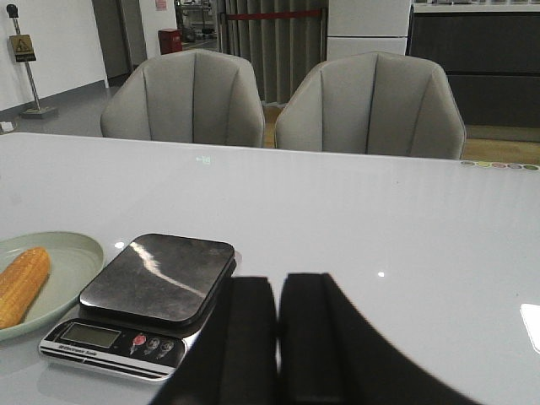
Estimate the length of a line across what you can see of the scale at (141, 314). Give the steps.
Real size: about 19.5 cm
Edges: (95, 371), (203, 239)
Apparent size = sqrt((203 - 95)^2 + (371 - 239)^2) = 171 px
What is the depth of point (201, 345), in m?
0.08
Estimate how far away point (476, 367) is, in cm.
40.2
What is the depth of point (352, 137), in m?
1.18
